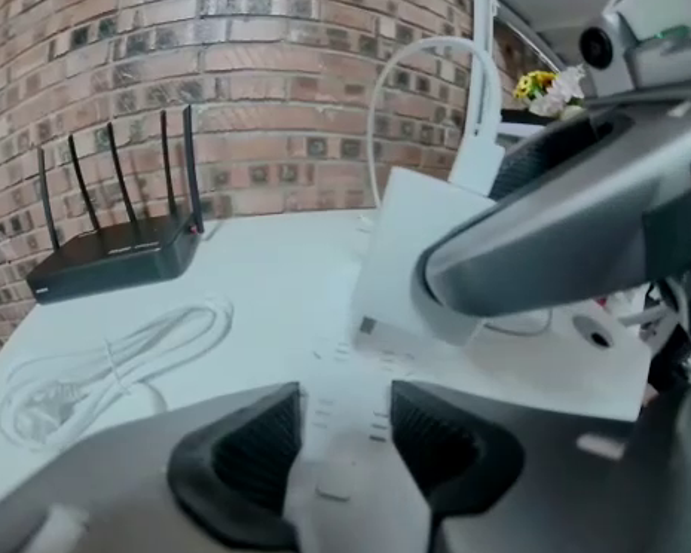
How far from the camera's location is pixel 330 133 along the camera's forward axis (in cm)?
43.2

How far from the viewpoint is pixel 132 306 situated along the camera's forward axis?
0.607 feet

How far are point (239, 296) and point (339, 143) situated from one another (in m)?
0.403

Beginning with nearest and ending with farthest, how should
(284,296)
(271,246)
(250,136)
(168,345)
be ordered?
(168,345) → (284,296) → (271,246) → (250,136)

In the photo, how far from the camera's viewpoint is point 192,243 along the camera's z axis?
29.8 centimetres

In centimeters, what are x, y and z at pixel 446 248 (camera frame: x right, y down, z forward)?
(3.0, -0.8, 6.2)

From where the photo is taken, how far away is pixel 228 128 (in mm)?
354

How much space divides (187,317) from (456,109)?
0.745m

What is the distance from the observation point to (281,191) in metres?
0.458

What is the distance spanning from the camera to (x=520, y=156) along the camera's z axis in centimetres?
8.1

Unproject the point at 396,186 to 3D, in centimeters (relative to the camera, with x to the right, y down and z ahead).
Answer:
(1.6, -2.8, 6.6)

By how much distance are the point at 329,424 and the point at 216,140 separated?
492 mm

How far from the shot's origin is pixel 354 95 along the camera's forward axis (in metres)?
0.405

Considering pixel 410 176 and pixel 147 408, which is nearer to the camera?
pixel 410 176

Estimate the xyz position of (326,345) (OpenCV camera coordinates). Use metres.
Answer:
(-0.015, 0.057, 0.177)

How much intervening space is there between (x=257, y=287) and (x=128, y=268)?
0.541 feet

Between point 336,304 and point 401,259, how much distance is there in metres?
0.159

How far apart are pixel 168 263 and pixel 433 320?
0.937 feet

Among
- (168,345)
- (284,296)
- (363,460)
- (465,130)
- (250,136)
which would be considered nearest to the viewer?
(363,460)

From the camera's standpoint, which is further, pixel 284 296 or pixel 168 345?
pixel 284 296

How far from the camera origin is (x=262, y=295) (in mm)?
229

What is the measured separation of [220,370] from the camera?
14.5cm

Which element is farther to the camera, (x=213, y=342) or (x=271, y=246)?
(x=271, y=246)
